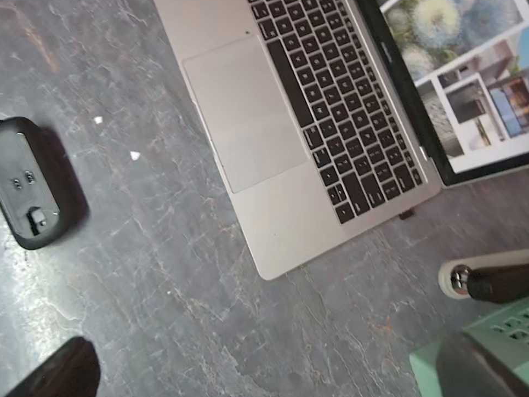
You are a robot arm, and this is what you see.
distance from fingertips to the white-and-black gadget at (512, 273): 337mm
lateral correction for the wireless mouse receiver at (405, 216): Right
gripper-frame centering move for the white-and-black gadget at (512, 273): Right: 225mm, then down: 159mm
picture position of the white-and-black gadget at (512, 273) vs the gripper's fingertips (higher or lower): Higher
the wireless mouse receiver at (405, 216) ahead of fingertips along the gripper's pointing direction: 255mm
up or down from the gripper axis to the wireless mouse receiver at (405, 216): Down
